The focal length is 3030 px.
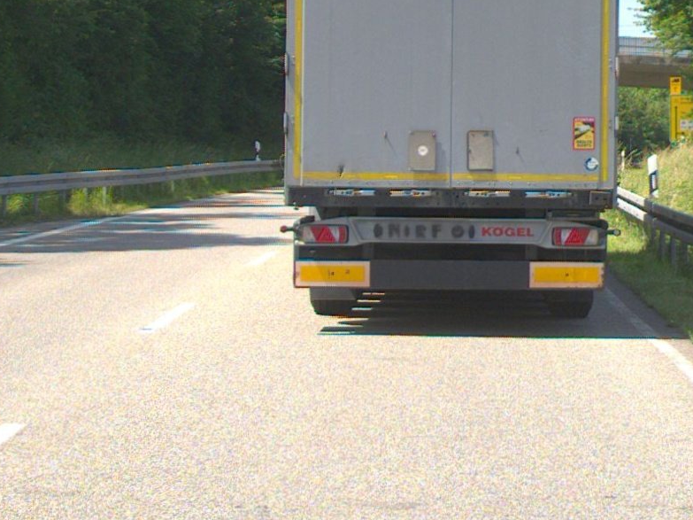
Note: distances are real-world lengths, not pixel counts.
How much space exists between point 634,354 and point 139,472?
28.3 feet

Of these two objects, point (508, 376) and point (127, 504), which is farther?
point (508, 376)

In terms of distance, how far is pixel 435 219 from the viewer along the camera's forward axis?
85.1 ft

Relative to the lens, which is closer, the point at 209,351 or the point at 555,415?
the point at 555,415

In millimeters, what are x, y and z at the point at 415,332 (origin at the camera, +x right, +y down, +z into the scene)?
(541, 563, 23657)

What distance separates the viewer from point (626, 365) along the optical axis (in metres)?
20.5

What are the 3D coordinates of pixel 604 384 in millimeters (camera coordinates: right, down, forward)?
(1626, 778, 19137)

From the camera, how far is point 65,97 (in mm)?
79902

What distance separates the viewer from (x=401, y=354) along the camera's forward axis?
2118cm

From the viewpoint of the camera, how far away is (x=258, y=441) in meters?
15.3

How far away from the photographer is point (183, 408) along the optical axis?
17061mm

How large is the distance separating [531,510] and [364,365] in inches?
300

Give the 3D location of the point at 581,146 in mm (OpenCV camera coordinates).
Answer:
(1736, -834, 22405)

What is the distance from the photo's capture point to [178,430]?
15.9m

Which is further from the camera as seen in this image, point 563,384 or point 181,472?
point 563,384

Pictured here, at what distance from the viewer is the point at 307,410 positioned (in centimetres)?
1708

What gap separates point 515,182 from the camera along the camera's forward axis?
886 inches

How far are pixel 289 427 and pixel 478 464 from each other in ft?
5.83

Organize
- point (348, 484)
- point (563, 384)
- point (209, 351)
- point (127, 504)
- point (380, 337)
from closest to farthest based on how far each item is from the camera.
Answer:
point (127, 504)
point (348, 484)
point (563, 384)
point (209, 351)
point (380, 337)

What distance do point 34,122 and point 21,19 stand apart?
17.2 ft

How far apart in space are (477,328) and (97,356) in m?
4.64

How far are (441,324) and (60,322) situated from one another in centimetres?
310

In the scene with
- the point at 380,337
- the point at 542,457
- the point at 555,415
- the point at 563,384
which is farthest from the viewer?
the point at 380,337
